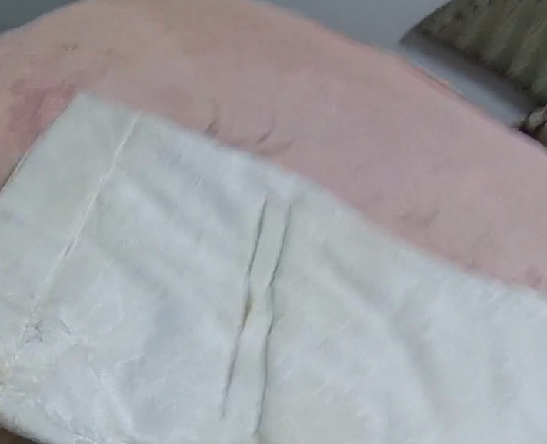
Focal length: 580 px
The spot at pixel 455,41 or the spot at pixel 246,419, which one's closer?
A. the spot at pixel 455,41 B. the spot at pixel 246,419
B. the spot at pixel 246,419
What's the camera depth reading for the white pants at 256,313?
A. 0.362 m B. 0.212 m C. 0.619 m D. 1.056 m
B. 0.212 m
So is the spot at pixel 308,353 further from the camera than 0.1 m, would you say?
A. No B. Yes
B. Yes
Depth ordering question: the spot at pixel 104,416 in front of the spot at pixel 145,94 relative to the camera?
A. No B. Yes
B. Yes
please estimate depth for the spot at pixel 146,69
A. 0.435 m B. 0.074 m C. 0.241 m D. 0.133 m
A. 0.435 m
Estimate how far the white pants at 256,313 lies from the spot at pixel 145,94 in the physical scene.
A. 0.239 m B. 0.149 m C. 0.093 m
A. 0.239 m
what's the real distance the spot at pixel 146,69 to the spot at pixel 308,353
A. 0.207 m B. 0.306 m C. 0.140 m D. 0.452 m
B. 0.306 m
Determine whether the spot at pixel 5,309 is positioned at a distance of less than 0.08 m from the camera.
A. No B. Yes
A. No
